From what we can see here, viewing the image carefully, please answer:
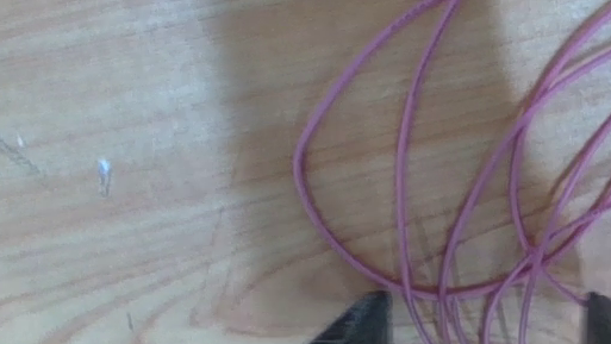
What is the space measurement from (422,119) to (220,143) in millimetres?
34

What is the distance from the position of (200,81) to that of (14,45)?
2.7 cm

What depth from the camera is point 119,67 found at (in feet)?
0.431

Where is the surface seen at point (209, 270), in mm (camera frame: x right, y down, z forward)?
(-17, 18, 150)

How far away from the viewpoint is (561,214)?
5.46 inches

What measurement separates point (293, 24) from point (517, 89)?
3.8 cm

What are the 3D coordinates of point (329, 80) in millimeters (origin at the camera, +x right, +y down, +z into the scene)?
(4, -15, 129)

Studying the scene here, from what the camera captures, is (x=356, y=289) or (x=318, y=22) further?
(x=356, y=289)

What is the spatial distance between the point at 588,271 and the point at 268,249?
0.203 ft

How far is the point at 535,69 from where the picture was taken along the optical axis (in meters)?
0.126

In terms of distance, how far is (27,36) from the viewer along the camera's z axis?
130mm

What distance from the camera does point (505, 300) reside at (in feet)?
0.489

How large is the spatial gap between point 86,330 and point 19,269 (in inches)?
0.66

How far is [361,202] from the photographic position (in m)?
0.140

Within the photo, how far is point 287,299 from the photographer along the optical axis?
0.499 feet

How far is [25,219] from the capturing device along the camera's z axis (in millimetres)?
147

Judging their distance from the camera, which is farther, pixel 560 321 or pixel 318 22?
pixel 560 321

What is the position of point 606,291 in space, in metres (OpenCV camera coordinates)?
(0.060, 0.024, 0.147)

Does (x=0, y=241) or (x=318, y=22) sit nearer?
(x=318, y=22)

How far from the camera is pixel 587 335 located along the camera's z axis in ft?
0.391
